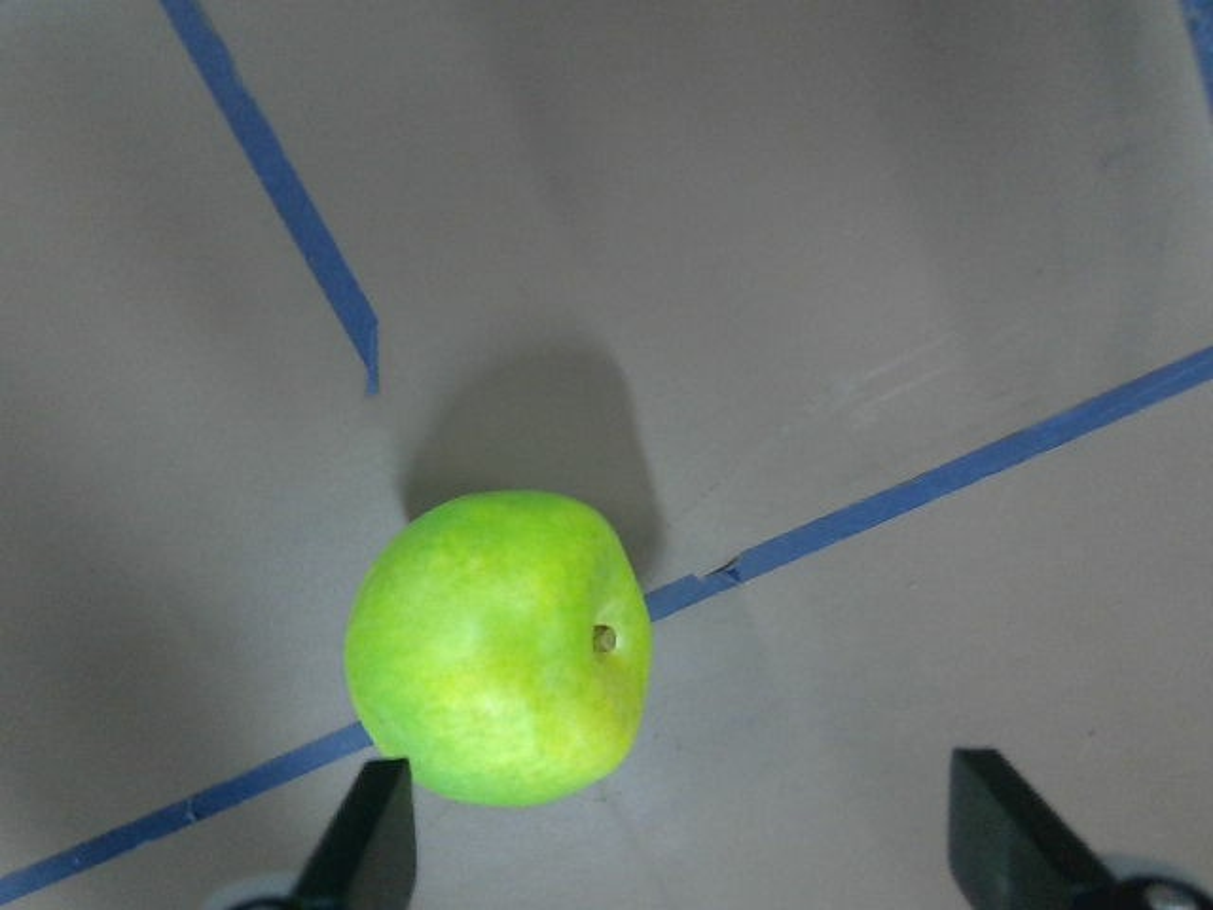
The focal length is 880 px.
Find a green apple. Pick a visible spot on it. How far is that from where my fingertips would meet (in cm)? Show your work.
Where the fingertips would meet: pixel (675, 772), depth ≈ 16.0 cm
Green apple: pixel (499, 643), depth ≈ 20.8 cm
Ahead = object depth - fingertip depth = 20.8 - 16.0 = 4.8 cm
Right of the fingertips ≈ -3.8 cm
Down from the fingertips ≈ -1.3 cm
Total distance = sqrt(ahead^2 + right^2 + down^2) = sqrt(4.8^2 + (-3.8)^2 + (-1.3)^2) = 6.3 cm
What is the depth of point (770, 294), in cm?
25.0
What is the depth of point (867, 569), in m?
0.276
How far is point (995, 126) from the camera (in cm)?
23.8
